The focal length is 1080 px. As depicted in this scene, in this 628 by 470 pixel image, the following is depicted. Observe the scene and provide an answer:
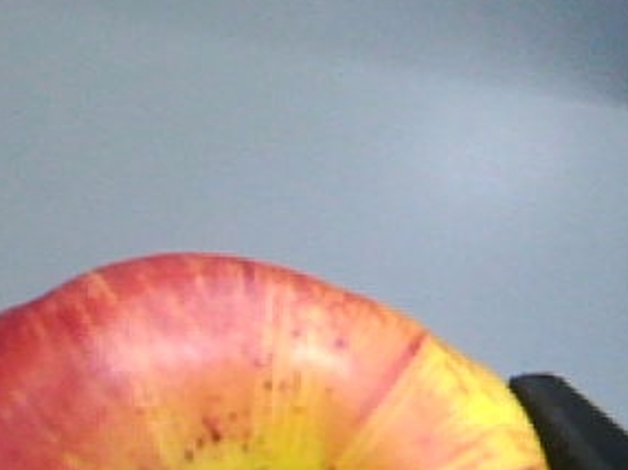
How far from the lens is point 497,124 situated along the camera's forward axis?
1.347 meters

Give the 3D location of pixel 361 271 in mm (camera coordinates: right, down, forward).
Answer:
(52, 41, 1252)

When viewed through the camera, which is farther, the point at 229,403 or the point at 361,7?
the point at 361,7

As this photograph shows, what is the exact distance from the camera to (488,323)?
3.940 feet

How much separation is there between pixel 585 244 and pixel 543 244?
0.146 ft

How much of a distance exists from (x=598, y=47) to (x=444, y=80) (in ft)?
0.642

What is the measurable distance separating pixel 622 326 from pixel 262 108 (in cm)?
50.4

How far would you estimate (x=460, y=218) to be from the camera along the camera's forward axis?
1.282 m

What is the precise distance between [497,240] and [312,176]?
232mm

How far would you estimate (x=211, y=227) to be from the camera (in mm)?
1298

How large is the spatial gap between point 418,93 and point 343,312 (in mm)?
1286

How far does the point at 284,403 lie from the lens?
10.2cm

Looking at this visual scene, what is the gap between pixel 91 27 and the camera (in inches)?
57.67

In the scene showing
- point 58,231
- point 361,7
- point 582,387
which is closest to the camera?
point 582,387

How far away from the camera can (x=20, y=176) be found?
135.1cm

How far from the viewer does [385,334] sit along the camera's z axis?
0.112 metres

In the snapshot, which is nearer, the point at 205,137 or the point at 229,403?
the point at 229,403

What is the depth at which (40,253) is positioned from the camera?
4.249ft

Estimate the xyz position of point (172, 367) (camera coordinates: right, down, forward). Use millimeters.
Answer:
(-13, 12, 102)

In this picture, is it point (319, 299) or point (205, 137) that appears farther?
point (205, 137)

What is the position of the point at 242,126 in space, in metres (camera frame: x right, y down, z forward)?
(-0.091, -0.138, 1.368)

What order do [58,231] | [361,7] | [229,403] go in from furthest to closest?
[361,7]
[58,231]
[229,403]

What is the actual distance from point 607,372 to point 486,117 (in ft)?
1.159
